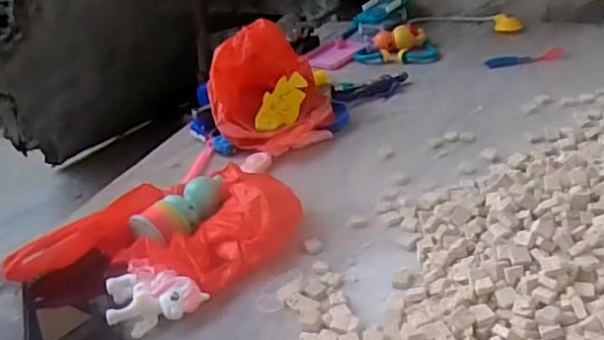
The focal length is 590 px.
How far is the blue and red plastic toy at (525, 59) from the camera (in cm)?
93.7
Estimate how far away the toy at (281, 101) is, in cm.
81.8
